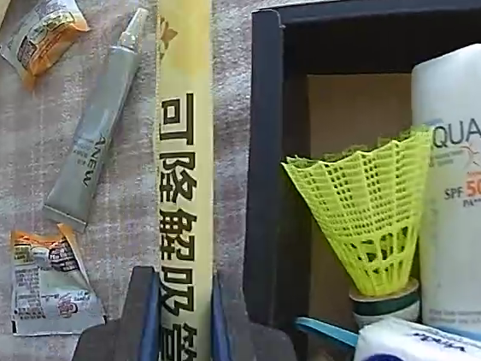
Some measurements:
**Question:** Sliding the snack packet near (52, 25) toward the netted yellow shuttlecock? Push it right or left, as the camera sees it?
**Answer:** right

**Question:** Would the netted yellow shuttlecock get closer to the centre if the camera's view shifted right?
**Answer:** yes

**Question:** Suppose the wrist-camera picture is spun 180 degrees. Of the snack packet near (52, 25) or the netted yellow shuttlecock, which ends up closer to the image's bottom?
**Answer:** the snack packet

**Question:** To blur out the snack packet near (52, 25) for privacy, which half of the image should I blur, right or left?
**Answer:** left

